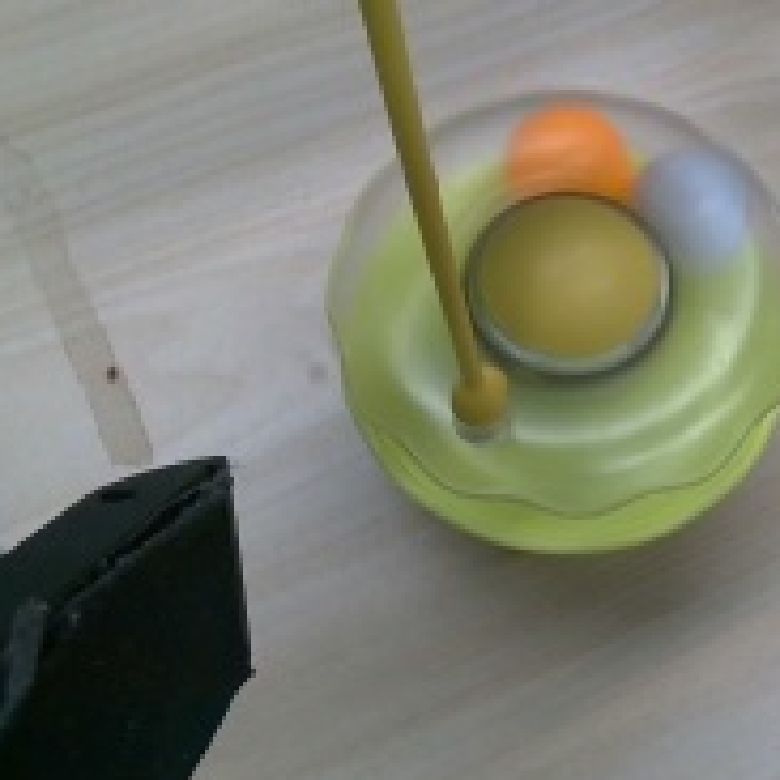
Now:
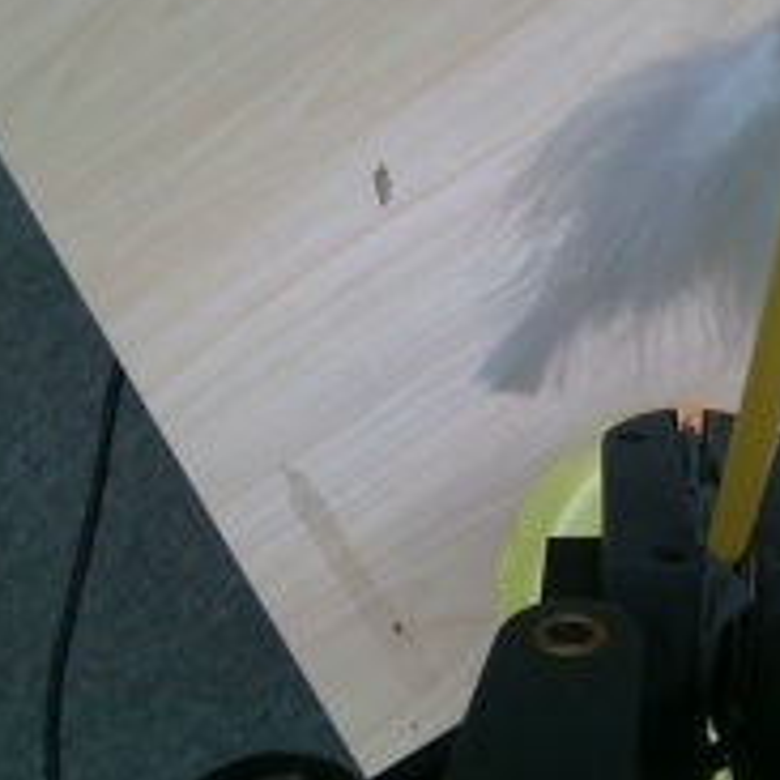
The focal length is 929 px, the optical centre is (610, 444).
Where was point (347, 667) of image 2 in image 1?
[23, 416]
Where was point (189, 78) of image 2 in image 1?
out of view
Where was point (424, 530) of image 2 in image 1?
[182, 255]
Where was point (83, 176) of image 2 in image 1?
out of view
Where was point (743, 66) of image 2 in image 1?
out of view
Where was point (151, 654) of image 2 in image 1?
out of view
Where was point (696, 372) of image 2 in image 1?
hidden
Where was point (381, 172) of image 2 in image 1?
out of view
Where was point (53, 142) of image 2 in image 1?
out of view
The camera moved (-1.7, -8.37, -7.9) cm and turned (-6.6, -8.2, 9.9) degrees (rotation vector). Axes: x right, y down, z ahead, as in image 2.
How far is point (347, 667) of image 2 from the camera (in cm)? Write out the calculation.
Match in image 1: (23, 416)
Lens distortion: small
Without the rotation = (23, 416) rotated by (6.6, 8.2, -9.9) degrees = (187, 398)
Shift in y = 398 - 667 = -269 px
Pixels from centre = 398 - 444 = -46 px
Depth = (focal length × move down - pixels from centre × move ahead) / shift = (929 × (-8.37) - (-46) × (-7.9)) / (-269) = (-7775.73 - 363.4) / (-269) = -8139.13 / (-269) = 30.3 cm
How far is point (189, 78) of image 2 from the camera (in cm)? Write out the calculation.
Match in image 1: out of view, so can't triangulate
Estimated depth ≈ 33.7 cm
